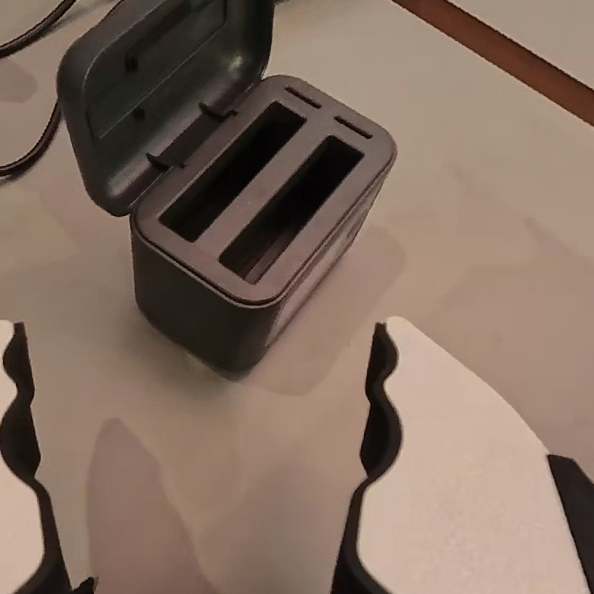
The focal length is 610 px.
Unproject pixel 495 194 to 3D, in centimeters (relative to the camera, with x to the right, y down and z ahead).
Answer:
(7.3, -3.7, 25.5)

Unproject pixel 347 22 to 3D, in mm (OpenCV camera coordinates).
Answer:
(19, -118, 288)

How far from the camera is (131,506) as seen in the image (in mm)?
167

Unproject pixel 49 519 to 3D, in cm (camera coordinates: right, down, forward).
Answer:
(-3.2, 2.9, 7.2)

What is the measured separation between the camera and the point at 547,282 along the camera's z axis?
238 mm

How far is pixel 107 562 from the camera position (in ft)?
0.519

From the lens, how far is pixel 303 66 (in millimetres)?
269

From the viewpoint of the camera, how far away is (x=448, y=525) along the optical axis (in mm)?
79

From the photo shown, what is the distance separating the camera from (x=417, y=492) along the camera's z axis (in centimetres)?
8.3

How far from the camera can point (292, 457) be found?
0.185 metres

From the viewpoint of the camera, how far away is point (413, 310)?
221 mm

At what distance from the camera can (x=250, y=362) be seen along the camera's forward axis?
0.183 metres
